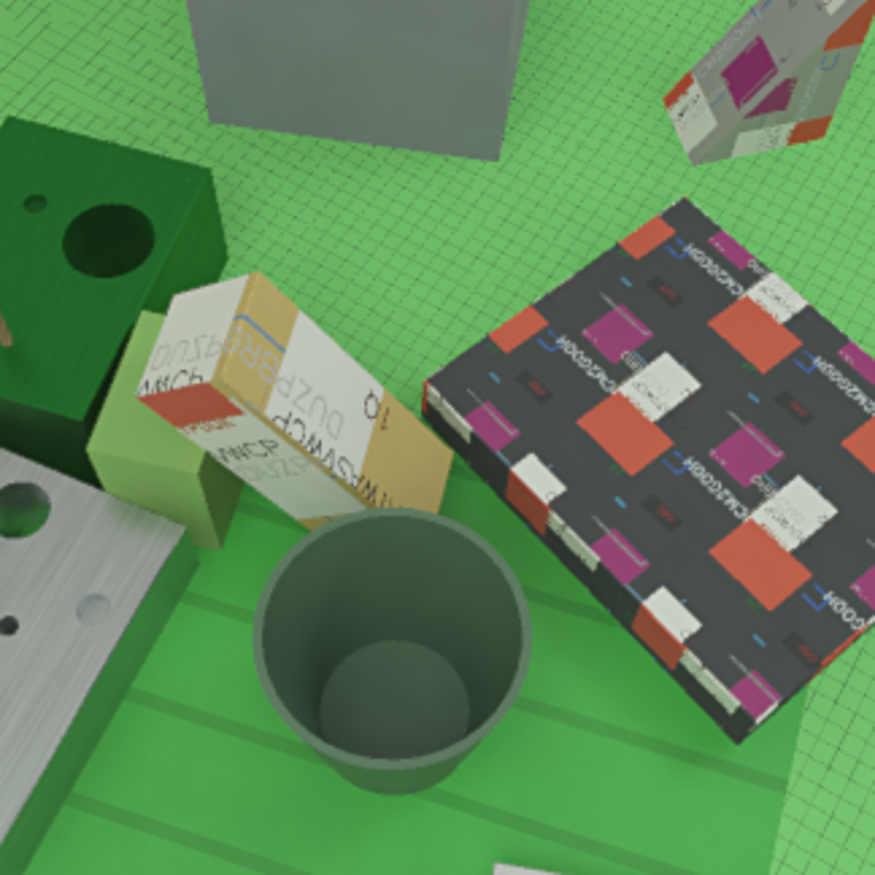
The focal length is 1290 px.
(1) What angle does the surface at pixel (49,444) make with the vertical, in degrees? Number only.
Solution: 0
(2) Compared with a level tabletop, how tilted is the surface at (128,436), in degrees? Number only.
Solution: 0
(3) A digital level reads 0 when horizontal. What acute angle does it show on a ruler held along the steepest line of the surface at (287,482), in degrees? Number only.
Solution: 90
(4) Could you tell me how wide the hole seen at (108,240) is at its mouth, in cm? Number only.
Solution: 4
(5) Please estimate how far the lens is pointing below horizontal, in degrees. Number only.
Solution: 60
